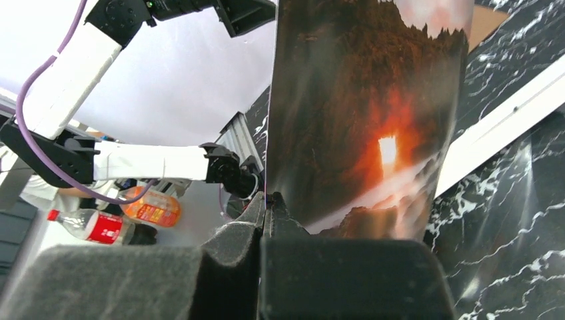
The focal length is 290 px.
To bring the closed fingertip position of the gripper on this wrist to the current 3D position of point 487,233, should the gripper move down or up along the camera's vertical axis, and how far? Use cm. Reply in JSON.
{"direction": "down", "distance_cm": 6.4}

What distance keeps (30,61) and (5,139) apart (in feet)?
1.229

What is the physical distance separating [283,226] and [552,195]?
35.8 cm

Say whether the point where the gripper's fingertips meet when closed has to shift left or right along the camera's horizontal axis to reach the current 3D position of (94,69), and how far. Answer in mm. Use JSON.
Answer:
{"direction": "left", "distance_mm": 270}

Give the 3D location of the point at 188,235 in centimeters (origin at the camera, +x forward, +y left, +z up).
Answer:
(81.0, 26.7, -20.2)

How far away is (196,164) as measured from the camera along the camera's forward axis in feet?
1.837

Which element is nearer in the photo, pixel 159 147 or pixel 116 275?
pixel 116 275

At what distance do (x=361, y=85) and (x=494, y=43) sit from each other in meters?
0.373

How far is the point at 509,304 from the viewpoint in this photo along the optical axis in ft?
0.962

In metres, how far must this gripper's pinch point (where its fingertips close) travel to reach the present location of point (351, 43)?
0.106

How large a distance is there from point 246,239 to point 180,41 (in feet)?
2.480

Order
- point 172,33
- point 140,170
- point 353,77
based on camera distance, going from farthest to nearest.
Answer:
point 172,33, point 140,170, point 353,77

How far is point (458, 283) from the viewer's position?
33.0cm

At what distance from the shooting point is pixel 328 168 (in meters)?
0.183

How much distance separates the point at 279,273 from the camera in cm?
3.2

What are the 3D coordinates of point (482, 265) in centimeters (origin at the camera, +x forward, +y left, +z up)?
(32.2, -22.5, -11.5)

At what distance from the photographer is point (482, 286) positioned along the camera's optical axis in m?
0.314

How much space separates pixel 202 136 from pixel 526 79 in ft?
2.565

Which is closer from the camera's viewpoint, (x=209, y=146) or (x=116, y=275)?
(x=116, y=275)

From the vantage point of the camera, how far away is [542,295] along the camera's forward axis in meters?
0.280

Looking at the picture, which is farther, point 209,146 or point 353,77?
point 209,146

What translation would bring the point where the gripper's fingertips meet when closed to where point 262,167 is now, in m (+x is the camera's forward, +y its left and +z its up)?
(0.548, 0.041, 0.006)

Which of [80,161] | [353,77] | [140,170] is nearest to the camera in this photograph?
[353,77]

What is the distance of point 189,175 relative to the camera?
1.842 ft

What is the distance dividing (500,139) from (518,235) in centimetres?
11.2

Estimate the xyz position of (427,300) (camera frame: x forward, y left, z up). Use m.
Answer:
(0.029, -0.015, -0.014)

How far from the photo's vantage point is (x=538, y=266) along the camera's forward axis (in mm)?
290
